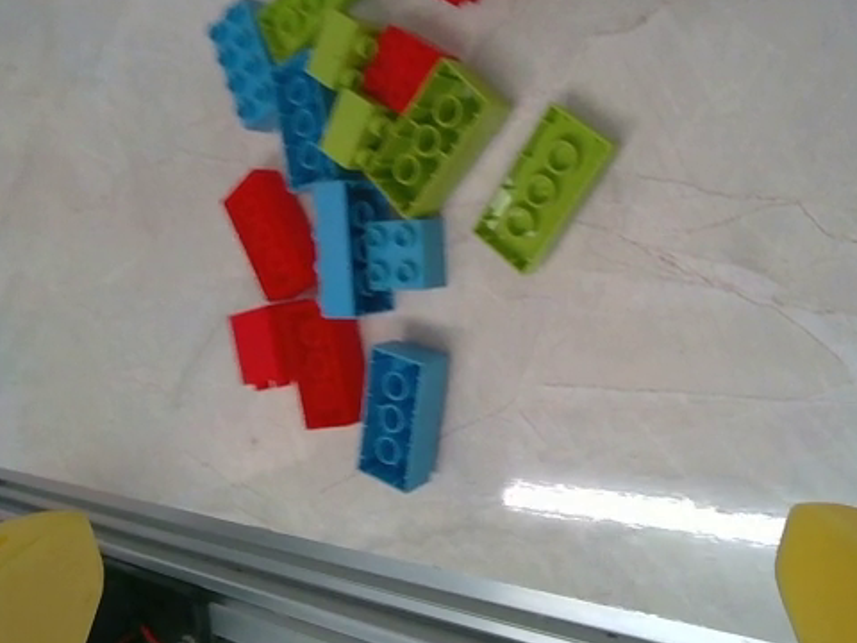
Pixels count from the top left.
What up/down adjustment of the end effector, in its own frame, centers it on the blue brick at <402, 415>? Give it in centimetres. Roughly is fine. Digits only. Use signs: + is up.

-13

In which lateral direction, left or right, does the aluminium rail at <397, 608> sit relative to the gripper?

left

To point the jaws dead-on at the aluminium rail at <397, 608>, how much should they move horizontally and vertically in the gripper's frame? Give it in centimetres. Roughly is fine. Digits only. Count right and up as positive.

(-2, -25)

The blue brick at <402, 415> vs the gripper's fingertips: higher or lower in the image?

higher

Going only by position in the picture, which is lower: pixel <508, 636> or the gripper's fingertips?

pixel <508, 636>

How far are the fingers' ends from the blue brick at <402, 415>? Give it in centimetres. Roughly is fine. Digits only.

23

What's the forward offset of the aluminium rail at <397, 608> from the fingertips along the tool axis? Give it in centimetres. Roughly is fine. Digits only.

19

